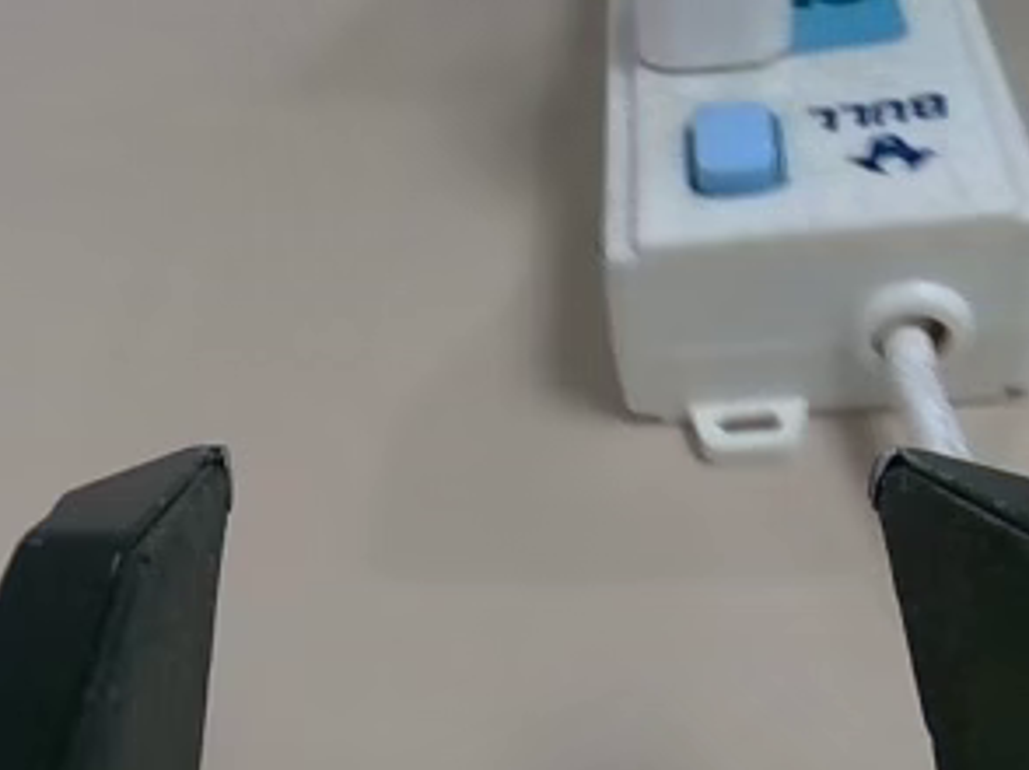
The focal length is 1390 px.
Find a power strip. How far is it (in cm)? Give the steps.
Pixel: (817, 197)
Endpoints: (605, 144), (992, 47)
Span in the image = sqrt((992 - 605)^2 + (144 - 47)^2) = 399 px
Real span: about 5.8 cm
Distance from the camera = focal length * real span / span in the image = 1390 * 5.8 / 399 = 20.2 cm
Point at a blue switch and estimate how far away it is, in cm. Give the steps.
Pixel: (740, 155)
Endpoints: (687, 150), (782, 150)
Span in the image = 782 - 687 = 95 px
Real span: about 1.3 cm
Distance from the camera = focal length * real span / span in the image = 1390 * 1.3 / 95 = 19.0 cm
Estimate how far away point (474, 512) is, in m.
0.205
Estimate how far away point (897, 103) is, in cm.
19.6
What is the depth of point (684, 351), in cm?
19.8
